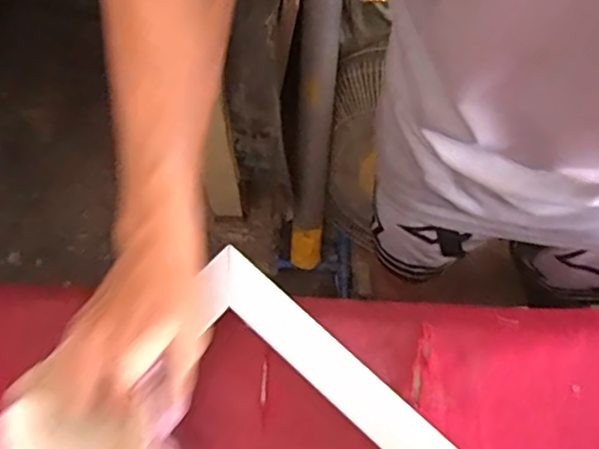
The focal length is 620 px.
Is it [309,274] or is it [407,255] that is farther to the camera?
[309,274]

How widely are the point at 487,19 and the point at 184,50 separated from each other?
18.1cm

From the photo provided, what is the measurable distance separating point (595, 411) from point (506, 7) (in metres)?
0.321

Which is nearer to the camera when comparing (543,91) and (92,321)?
(543,91)

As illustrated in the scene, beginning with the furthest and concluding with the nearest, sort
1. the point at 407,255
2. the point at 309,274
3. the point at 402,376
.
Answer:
the point at 309,274 > the point at 407,255 > the point at 402,376

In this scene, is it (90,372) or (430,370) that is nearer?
(90,372)

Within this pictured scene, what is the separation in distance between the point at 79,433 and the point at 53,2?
1.512 m

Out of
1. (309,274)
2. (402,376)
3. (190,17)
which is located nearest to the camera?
(190,17)

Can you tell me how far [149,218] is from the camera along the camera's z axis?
0.410 metres

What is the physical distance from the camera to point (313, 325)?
1.594 ft

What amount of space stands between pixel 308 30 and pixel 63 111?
84.5 cm

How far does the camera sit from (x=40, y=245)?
1.407 metres

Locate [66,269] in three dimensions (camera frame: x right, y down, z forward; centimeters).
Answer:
(-50.9, 9.8, 138.3)

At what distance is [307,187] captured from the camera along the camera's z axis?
3.866 ft

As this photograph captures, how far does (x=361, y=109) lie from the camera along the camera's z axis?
109.9 centimetres

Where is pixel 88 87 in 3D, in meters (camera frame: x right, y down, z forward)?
(-0.533, -0.350, 1.602)

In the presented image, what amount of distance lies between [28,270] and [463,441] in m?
1.150

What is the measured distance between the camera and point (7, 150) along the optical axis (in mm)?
1537

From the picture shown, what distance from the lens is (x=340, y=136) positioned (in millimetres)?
1135

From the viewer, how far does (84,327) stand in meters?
0.404

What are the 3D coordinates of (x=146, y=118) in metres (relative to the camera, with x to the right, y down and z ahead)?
(-0.095, -0.066, 0.392)

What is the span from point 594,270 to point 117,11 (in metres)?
0.547

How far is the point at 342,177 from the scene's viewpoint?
1194 millimetres
